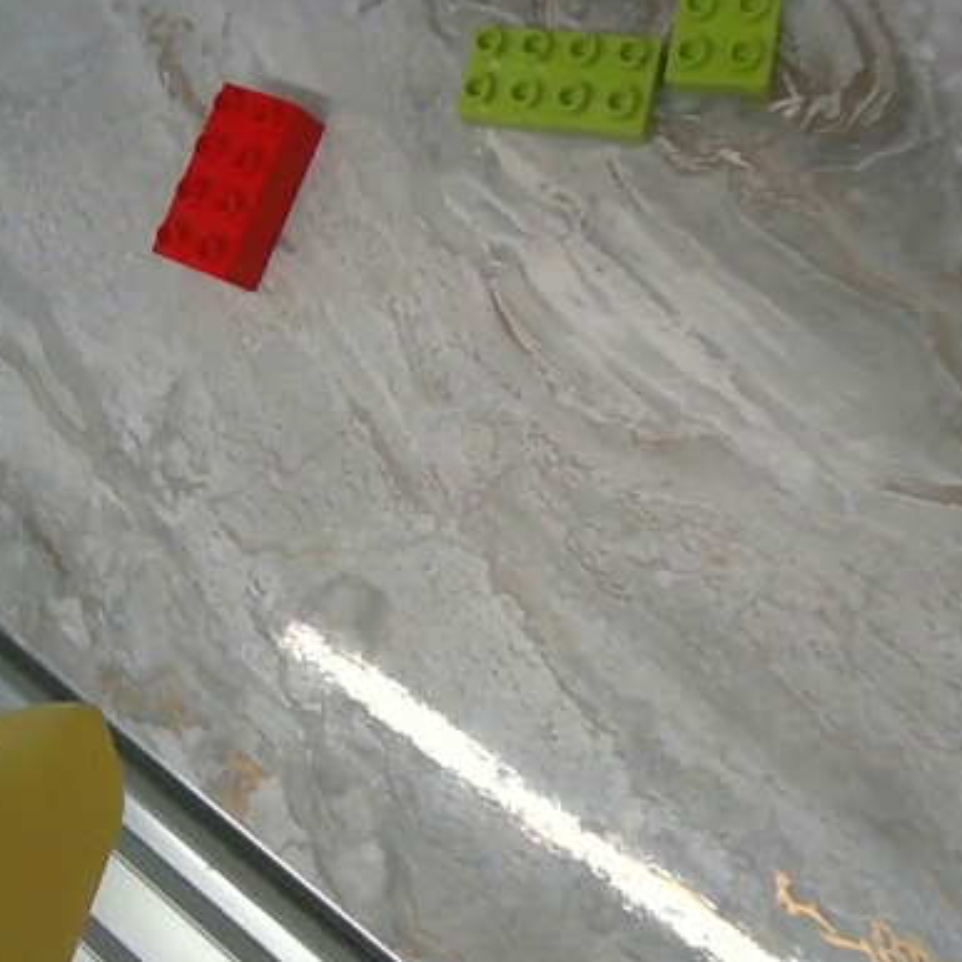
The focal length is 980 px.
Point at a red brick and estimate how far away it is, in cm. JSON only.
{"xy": [240, 185], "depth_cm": 32.1}
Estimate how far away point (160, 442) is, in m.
0.337
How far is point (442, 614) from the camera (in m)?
0.299
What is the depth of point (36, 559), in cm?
34.3
